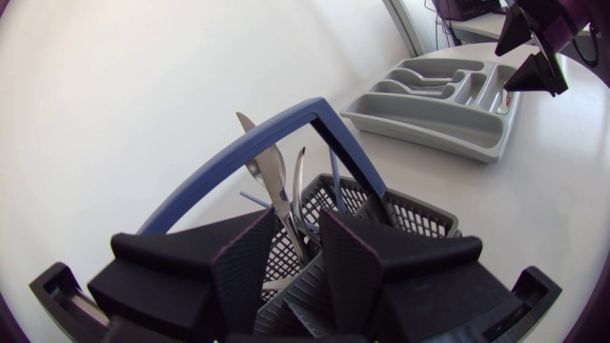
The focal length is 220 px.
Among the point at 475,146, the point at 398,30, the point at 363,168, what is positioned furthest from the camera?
the point at 398,30

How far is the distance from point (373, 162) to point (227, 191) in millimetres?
464

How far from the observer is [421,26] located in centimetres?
91.3

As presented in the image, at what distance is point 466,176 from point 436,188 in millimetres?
49

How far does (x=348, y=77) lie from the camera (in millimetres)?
811

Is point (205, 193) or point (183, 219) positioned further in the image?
point (183, 219)

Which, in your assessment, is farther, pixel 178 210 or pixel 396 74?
pixel 396 74

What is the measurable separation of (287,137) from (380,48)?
2.076 feet

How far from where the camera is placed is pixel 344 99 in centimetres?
71.2

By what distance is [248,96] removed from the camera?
0.65 meters

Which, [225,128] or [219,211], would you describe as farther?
[225,128]

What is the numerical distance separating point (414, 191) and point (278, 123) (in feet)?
0.82

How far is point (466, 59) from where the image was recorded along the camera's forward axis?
34.3cm

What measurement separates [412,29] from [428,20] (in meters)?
0.58

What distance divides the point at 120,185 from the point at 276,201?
617mm

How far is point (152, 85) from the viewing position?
20.17 inches

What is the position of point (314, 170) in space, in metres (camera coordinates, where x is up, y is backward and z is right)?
(-0.032, -0.471, 0.039)

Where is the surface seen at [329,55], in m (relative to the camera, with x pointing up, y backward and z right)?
(0.381, -0.757, 0.127)

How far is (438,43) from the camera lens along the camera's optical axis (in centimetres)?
90.5

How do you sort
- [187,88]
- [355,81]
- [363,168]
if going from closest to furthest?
[363,168], [187,88], [355,81]

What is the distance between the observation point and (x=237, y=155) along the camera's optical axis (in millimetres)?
99

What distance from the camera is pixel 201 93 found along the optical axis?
1.928 ft

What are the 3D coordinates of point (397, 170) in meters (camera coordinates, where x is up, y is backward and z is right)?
(-0.024, -0.321, 0.164)
